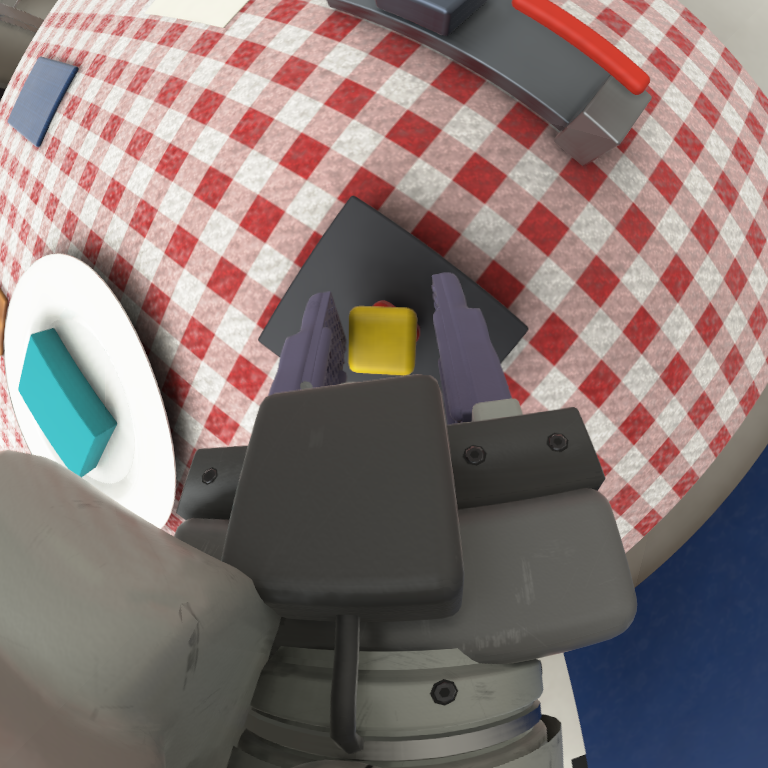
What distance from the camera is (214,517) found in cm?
6.9

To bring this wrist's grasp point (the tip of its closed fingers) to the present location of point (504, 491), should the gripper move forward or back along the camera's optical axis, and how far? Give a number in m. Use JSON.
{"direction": "back", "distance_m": 0.093}

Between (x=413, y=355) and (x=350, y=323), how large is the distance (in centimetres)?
3.3

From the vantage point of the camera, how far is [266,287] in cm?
22.1

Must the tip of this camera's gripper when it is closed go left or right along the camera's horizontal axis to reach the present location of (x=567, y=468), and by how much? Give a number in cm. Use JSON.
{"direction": "right", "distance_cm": 3.5}

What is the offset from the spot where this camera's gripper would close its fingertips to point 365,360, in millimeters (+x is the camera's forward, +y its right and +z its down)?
(9, -10, 23)

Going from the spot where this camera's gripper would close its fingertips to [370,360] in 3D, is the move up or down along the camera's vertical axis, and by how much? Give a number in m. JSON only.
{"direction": "down", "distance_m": 0.023}

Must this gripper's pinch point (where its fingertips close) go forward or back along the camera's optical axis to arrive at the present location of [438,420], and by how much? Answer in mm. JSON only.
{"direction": "back", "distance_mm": 105}

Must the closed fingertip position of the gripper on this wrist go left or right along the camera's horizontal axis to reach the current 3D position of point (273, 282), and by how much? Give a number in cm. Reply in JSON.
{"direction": "left", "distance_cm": 7.4}

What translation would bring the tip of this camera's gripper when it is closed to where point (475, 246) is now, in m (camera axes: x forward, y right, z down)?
(0.044, 0.054, -0.050)

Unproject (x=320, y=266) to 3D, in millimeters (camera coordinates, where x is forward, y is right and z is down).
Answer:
(182, -34, -63)

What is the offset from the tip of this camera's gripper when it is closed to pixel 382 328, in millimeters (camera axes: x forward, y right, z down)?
(4, -2, 8)

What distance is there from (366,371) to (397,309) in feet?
0.11

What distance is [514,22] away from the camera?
5.12 inches

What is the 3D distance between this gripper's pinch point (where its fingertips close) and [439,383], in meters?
0.06

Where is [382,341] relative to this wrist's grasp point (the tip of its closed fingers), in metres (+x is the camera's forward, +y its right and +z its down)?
(0.006, -0.002, 0.014)

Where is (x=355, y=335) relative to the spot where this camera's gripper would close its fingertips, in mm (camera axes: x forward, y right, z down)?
(6, -14, 11)

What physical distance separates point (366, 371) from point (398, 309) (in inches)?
1.29

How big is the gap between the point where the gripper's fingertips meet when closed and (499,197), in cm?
11.1

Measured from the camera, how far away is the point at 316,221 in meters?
0.20
